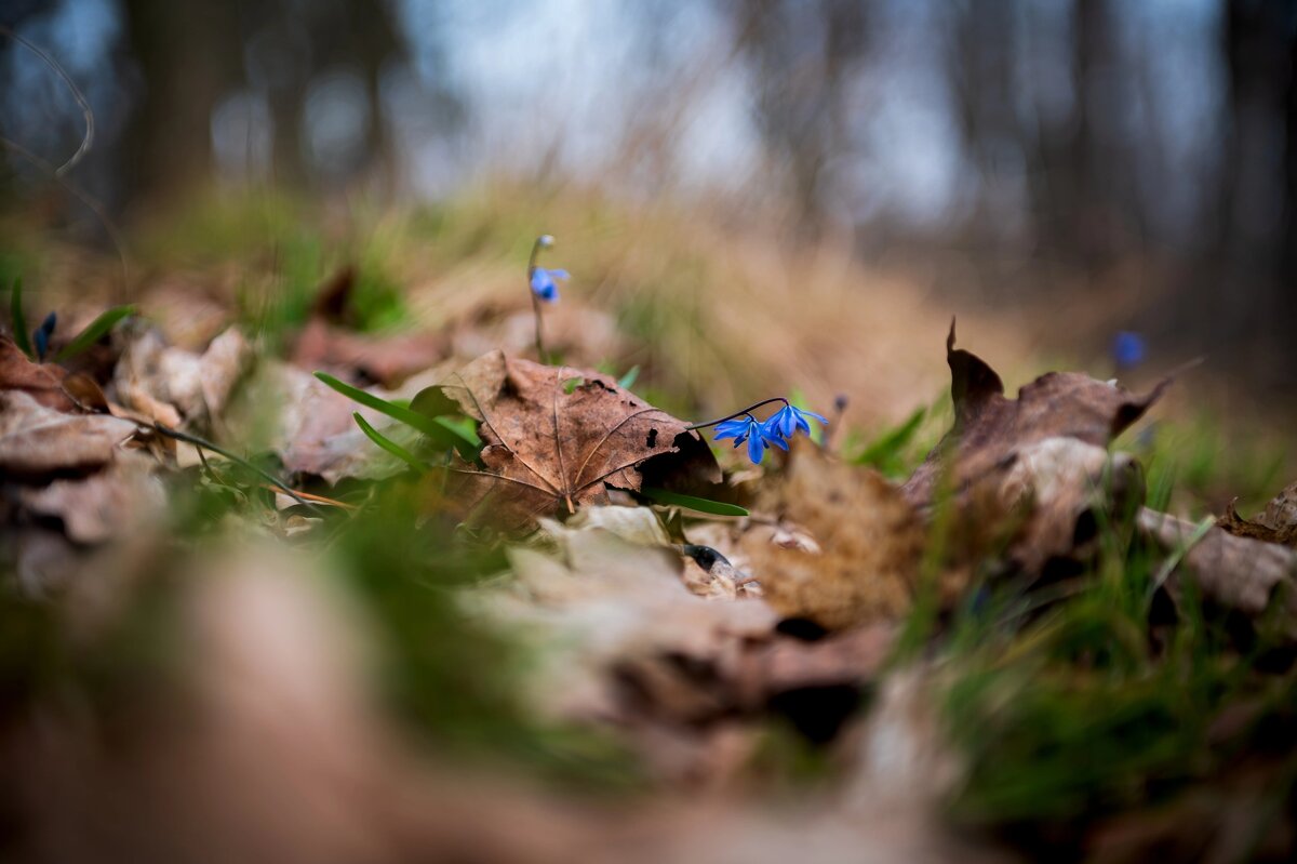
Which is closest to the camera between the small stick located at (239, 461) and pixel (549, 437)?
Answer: small stick located at (239, 461)
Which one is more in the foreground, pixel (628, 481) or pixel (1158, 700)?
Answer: pixel (1158, 700)
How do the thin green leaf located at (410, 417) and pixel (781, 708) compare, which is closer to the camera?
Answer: pixel (781, 708)
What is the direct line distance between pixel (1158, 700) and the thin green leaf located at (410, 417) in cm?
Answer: 21.7
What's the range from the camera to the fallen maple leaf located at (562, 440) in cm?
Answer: 30.6
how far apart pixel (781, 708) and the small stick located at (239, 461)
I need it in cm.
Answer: 16.8
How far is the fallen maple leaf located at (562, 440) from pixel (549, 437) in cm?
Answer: 0.4
